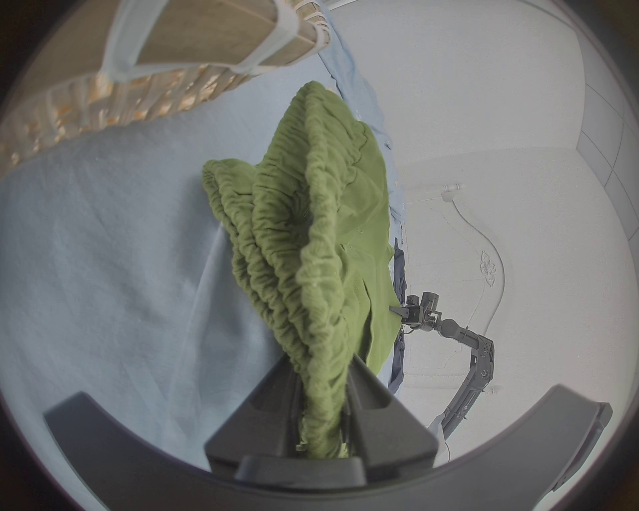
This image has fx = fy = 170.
### Farther one, the point at (409, 208) or the point at (427, 256)?
the point at (409, 208)

### Is the camera more than 210 cm away from the point at (447, 244)? Write 1 for yes and 0 for no.
0

### Tell me how far into the scene the point at (447, 122) sits, measured from the camera.
Its depth is about 107.2 cm.

### the depth at the point at (454, 192)?
Somewhere near 110.8 cm.

### The point at (463, 205): more than 50 cm from the lens or not? Write 1 for yes and 0 for no.
1

### What is the true 3D distance from the point at (454, 192) to the point at (447, 244)?
About 48.5 cm, straight-line.

### From this vantage point, how far off is the point at (438, 219)?
Somewhere near 109.8 cm.

